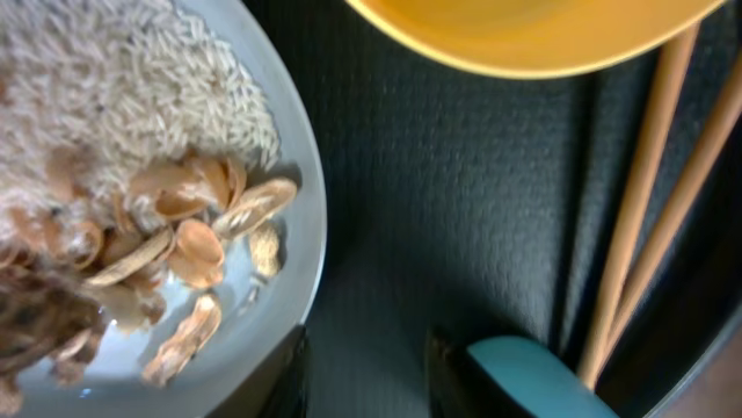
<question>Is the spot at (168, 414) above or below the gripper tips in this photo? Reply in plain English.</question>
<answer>The spot at (168, 414) appears below the gripper tips in the photo.</answer>
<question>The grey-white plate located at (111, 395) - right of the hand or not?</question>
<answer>No</answer>
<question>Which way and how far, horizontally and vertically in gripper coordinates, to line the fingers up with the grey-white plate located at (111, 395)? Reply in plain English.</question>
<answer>To line the gripper up with the grey-white plate located at (111, 395) in its own frame, it should move 10 cm to the left and 6 cm down.</answer>
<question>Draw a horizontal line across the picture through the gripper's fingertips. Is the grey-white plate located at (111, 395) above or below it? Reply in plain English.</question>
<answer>In the picture, the grey-white plate located at (111, 395) is below the gripper's fingertips.</answer>
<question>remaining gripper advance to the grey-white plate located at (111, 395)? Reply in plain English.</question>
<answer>Along where the gripper points, the separation between its tips and the grey-white plate located at (111, 395) is 3 cm.</answer>
